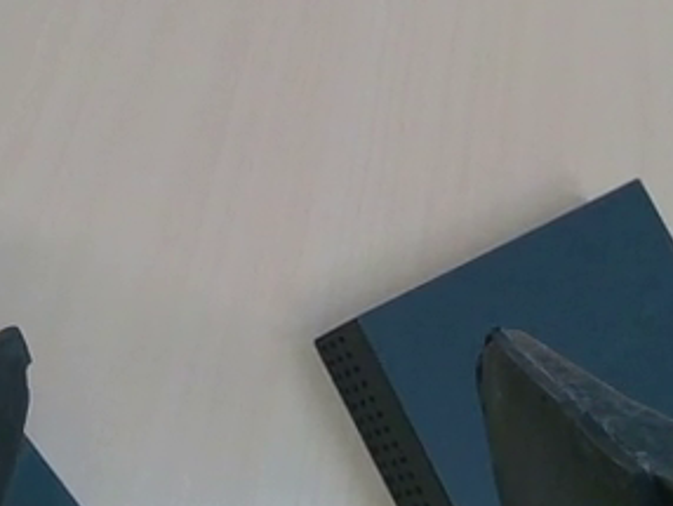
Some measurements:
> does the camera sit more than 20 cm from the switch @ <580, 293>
yes
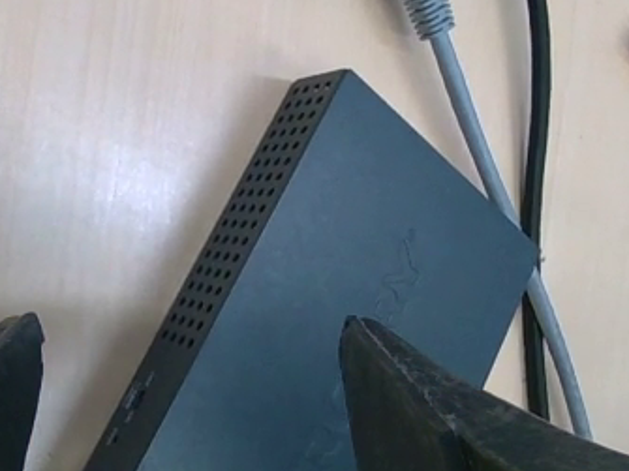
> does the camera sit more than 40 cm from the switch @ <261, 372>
no
